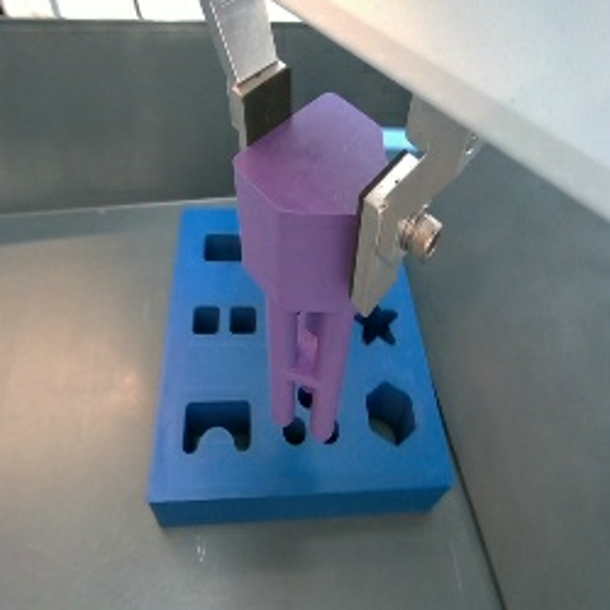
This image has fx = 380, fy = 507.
- Which object has the greater depth, the surface at x=513, y=113 or the surface at x=511, y=555? Reply in plain English.
- Looks like the surface at x=511, y=555.
- Which object has the greater depth, the surface at x=79, y=335 or the surface at x=220, y=513? Reply in plain English.
- Looks like the surface at x=79, y=335.
- What distance separates the surface at x=308, y=586 from the camera? Reply in plain English.
- Approximately 0.29 metres.
